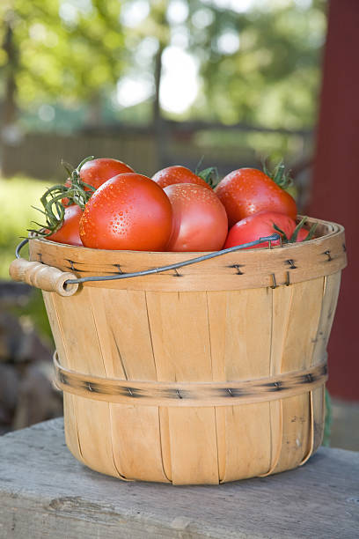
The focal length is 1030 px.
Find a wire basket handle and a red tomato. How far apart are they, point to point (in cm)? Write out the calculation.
Wire basket handle: pixel (72, 284), depth: about 83.9 cm
Red tomato: pixel (128, 215), depth: about 82.7 cm
Offset across the image: about 7.2 cm
Depth offset = 83.9 - 82.7 = 1.2 cm
Straight-line distance = sqrt(offset across the image^2 + depth offset^2) = sqrt(7.2^2 + 1.2^2) = 7.3 cm
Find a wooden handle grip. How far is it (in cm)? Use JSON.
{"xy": [42, 276], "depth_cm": 84.8}
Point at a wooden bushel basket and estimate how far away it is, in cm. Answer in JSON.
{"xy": [193, 357], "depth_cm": 83.9}
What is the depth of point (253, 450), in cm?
87.7
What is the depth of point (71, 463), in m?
0.949
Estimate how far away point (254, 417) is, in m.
0.866
